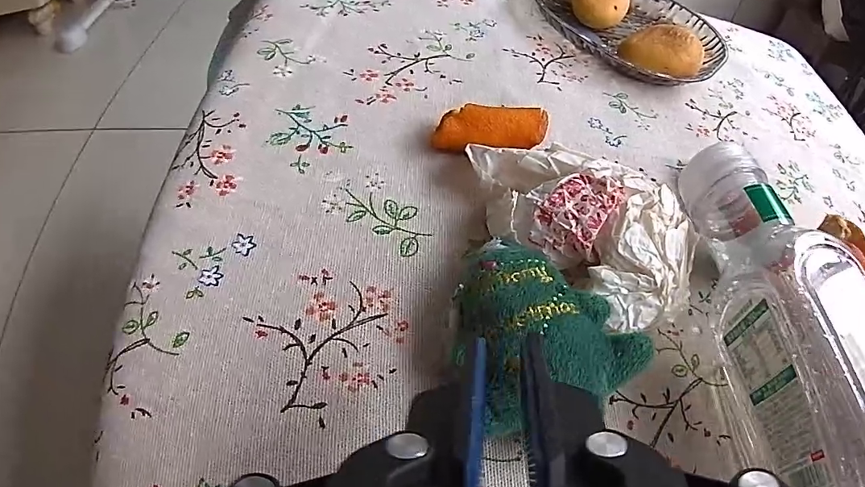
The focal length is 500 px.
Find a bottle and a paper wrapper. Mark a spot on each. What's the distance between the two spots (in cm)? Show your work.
Bottle: at (822, 403), depth ≈ 11.8 cm
Paper wrapper: at (603, 214), depth ≈ 16.8 cm
Difference in the image plane ≈ 8.4 cm
Depth difference = 16.8 − 11.8 = 5.0 cm
Distance = √(difference in the image plane² + depth difference²) = √(8.4² + 5.0²) = 9.8 cm
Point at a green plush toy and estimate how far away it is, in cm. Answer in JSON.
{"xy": [514, 294], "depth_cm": 14.5}
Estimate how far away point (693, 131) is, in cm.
27.8
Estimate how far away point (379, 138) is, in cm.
21.4
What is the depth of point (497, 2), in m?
0.320
